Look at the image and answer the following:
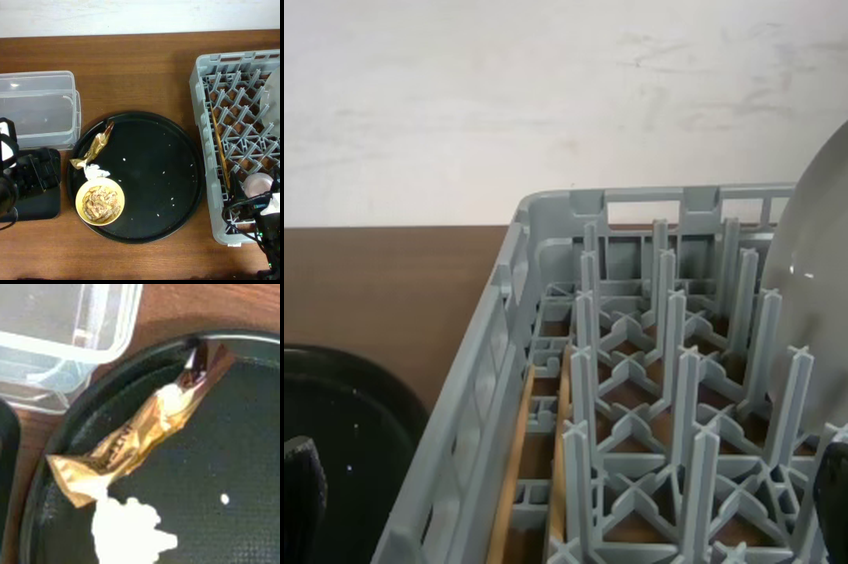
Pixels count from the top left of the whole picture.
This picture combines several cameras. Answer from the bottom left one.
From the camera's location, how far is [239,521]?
1.383 feet

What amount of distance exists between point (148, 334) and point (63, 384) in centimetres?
10.1

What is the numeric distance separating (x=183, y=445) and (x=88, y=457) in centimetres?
7.9

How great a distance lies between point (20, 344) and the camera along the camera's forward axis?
301mm

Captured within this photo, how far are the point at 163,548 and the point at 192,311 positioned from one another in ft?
0.656

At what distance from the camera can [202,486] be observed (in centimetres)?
42.0

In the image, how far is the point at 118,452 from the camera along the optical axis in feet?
1.258

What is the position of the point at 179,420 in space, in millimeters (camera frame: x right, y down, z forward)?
(28, -1, 413)

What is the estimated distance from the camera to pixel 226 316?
1.559 ft

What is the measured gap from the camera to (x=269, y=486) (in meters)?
0.438

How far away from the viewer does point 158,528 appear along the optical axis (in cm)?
39.9

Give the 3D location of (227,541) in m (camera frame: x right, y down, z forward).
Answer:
(0.066, 0.090, 0.414)

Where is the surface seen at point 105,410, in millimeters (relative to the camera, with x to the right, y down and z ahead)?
(-27, -9, 406)

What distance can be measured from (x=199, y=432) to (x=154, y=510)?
0.240 feet

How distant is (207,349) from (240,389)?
0.053 meters

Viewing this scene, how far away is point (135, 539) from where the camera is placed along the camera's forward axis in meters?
0.365

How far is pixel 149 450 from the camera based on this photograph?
40.9 cm
